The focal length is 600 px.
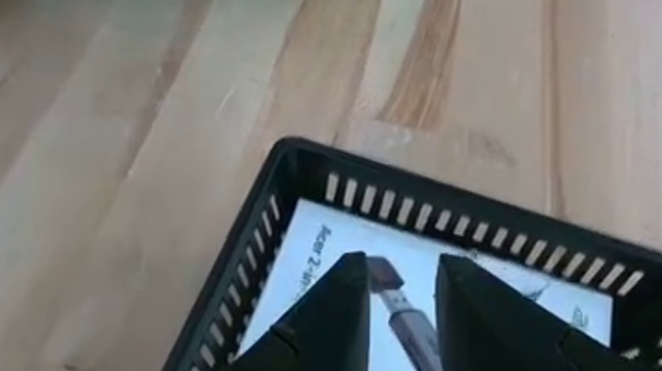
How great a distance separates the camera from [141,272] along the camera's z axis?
0.774ft

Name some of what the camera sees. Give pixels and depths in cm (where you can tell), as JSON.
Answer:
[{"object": "basket", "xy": [470, 224], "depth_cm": 20.8}, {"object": "white printed card", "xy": [320, 270]}]

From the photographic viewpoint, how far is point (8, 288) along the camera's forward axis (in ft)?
0.749

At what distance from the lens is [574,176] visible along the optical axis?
0.912 feet

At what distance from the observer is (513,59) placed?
31.6 cm

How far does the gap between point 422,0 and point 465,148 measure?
0.103 metres

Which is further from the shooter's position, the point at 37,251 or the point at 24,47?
the point at 24,47

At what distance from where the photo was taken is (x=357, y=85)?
0.976ft

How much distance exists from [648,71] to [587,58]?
34 millimetres

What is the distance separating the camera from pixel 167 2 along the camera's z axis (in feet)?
1.043

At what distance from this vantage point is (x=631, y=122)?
0.299 m

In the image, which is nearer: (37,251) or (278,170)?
(278,170)

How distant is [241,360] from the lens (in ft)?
0.222

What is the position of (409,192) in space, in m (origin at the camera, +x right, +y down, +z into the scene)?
(0.028, 0.002, 0.208)

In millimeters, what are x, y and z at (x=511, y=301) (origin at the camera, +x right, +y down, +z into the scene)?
(25, 16, 84)

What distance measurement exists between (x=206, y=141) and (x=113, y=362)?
0.102 m

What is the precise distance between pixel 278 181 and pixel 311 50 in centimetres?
12.2

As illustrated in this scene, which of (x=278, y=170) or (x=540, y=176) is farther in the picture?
(x=540, y=176)
